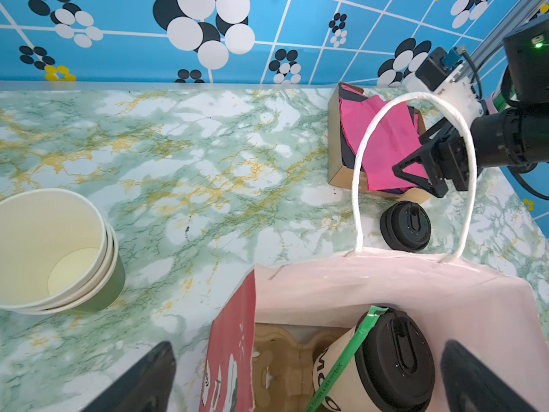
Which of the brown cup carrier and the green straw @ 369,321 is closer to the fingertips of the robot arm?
The green straw
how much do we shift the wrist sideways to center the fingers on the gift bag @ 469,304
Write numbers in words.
Six inches to the right
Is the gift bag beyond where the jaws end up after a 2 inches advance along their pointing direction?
Yes
